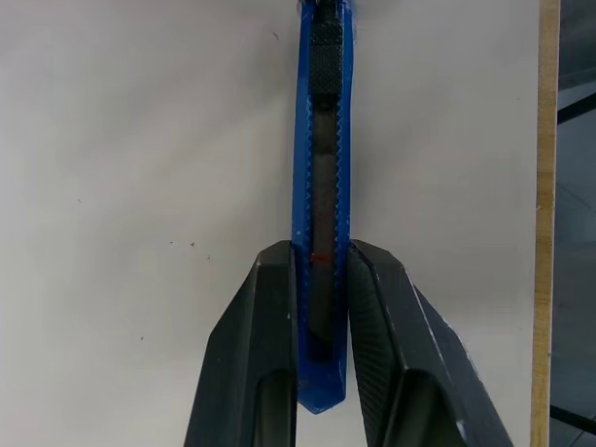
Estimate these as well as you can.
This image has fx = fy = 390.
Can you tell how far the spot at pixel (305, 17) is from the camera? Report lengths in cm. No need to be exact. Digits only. 10
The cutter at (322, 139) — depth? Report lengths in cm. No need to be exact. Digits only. 9
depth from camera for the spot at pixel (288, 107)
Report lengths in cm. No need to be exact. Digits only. 11
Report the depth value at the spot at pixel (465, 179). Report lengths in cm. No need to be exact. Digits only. 10
